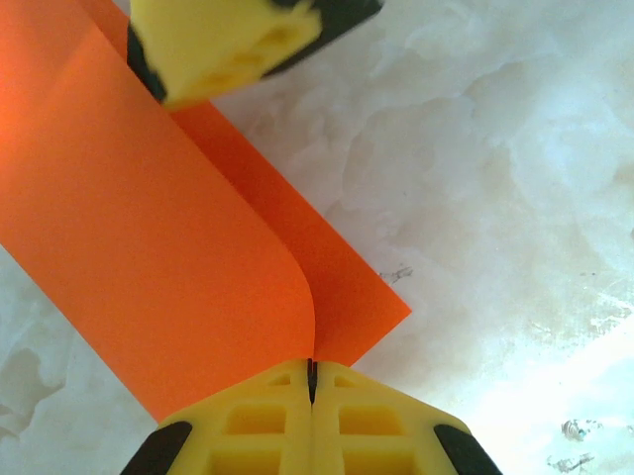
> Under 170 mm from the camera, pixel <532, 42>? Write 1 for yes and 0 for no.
1
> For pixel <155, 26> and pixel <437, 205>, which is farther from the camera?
Pixel <437, 205> is more distant.
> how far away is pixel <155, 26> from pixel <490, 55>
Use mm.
Around 98 mm.
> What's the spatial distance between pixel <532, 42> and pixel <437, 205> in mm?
Roughly 57 mm.
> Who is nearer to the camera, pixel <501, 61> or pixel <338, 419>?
Pretty sure it's pixel <338, 419>.
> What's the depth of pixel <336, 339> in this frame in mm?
Roughly 128 mm.
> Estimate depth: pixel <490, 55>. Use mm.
Somewhere near 120 mm.
